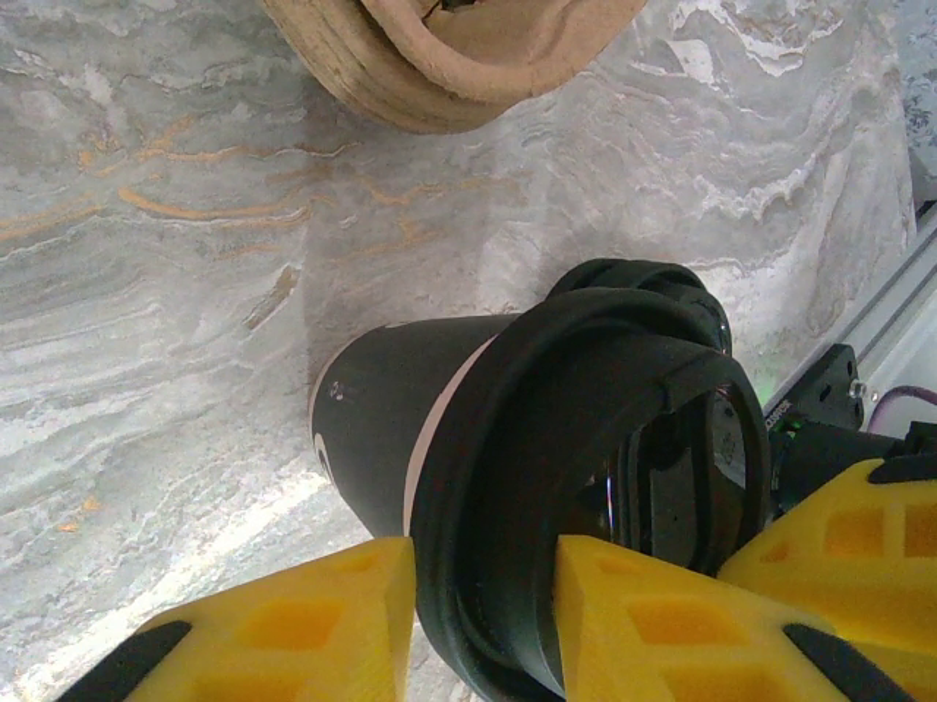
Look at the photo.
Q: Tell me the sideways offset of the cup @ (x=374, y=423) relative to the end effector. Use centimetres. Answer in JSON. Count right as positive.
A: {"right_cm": -2.6}
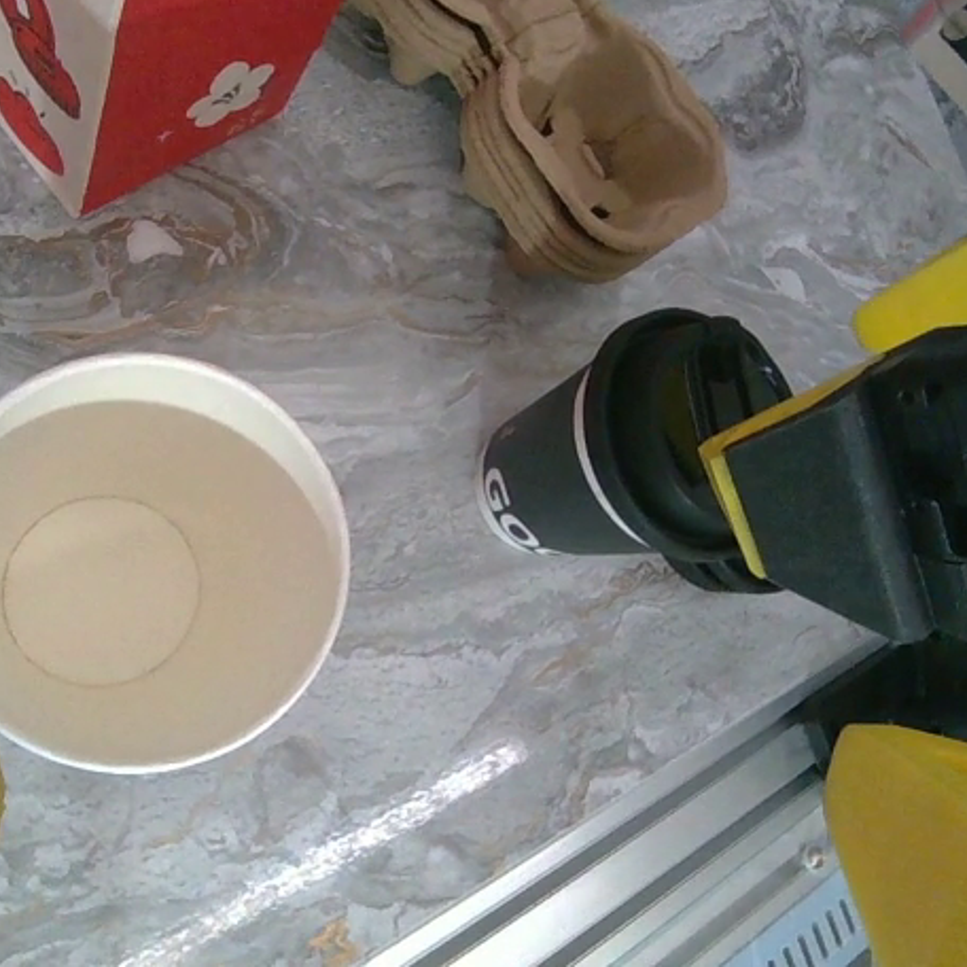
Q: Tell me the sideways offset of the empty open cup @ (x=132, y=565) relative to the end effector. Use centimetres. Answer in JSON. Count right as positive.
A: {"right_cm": -9.2}
